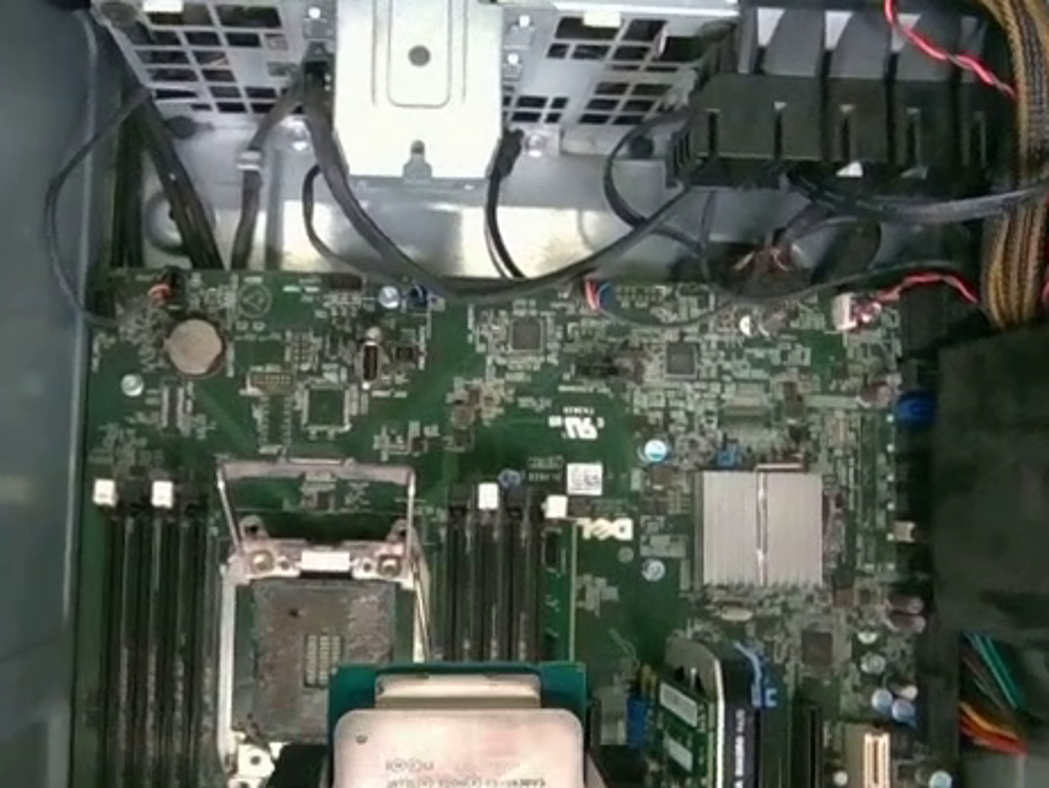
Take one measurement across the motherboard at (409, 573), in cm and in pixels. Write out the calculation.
True size ≈ 30.5 cm
Endpoints: (79, 568), (906, 582)
Size in pixels = √((906 − 79)² + (582 − 568)²) = 827 px
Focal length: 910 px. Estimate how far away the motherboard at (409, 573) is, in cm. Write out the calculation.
Depth = focal length × true size / size in pixels = 910 × 30.5 / 827 = 33.6 cm
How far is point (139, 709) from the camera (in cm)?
32.4
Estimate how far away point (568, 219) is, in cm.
35.4
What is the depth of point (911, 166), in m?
0.270
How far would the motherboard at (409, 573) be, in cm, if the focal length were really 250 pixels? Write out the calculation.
Depth = focal length × true size / size in pixels = 250 × 30.5 / 827 = 9.2 cm
